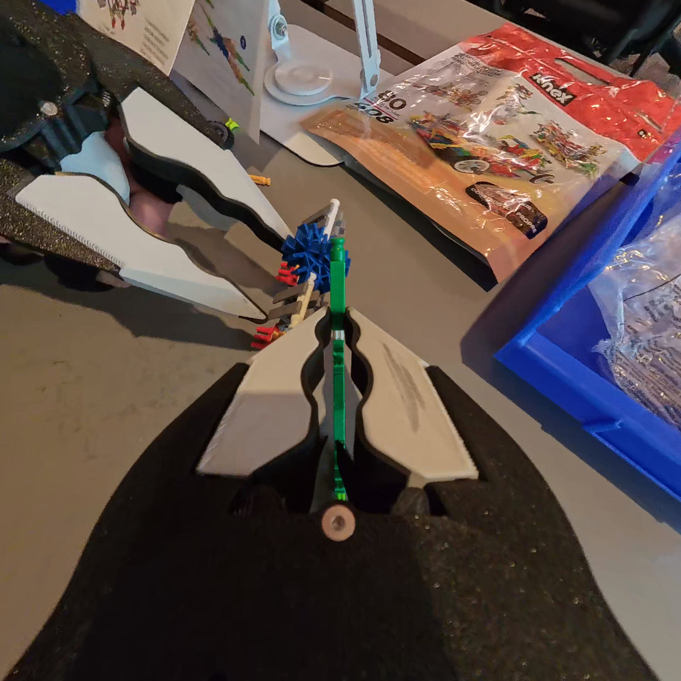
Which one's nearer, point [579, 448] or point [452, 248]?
point [579, 448]

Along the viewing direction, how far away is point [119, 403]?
19.2 cm

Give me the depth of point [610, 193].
27.5 cm

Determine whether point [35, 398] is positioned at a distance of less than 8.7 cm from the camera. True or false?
false

